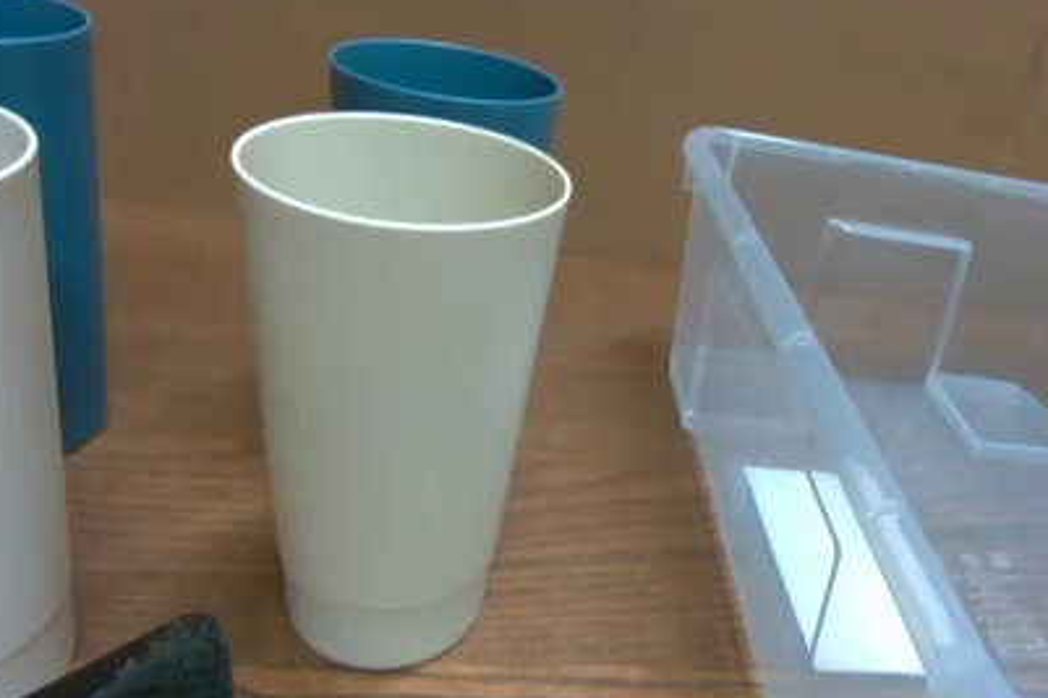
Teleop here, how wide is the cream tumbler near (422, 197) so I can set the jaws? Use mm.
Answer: Around 73 millimeters.
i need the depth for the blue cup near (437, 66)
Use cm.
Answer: Around 35.4 centimeters.
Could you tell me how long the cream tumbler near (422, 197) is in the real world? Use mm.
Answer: Around 177 millimeters.
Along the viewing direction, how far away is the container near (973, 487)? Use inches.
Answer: Around 17.6 inches.
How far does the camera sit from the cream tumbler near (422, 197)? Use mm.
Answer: Around 269 millimeters.
